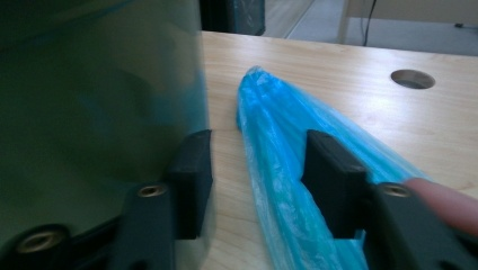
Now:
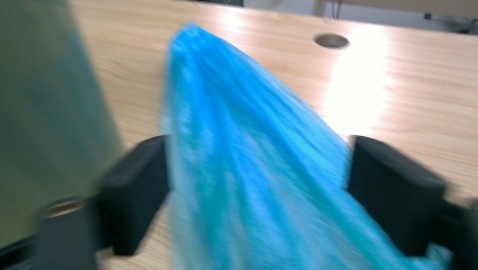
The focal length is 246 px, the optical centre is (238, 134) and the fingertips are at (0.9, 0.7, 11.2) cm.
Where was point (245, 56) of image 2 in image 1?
[327, 107]
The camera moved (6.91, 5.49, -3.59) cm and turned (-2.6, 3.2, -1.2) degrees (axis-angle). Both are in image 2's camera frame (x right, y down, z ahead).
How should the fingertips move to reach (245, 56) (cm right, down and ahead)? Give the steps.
In image 1: (327, 107)
Lens distortion: small
Corrected for the turn = (327, 107) rotated by (2.6, -3.2, 1.2) degrees = (313, 98)
Disparity in x = 313 - 245 = 68 px
Pixels from centre = 313 - 238 = 75 px
Depth = (focal length * move right - pixels from centre * move ahead) / disparity = (246 * 6.91 - 75 * (-3.59)) / 68 = (1699.86 - (-269.25)) / 68 = 1969.11 / 68 = 29.0 cm
Right of the camera = (x - centre x) * depth / focal length = (245 - 238) * 29.0 / 246 = 0.8 cm
Down from the camera = (y - centre y) * depth / focal length = (56 - 134) * 29.0 / 246 = -9.2 cm
Offset = (right, down, depth) - fingertips = (0.8, -9.2, 29.0) - (0.9, 0.7, 11.2) = (-0.1, -9.9, 17.8) cm
Between the fingers? no
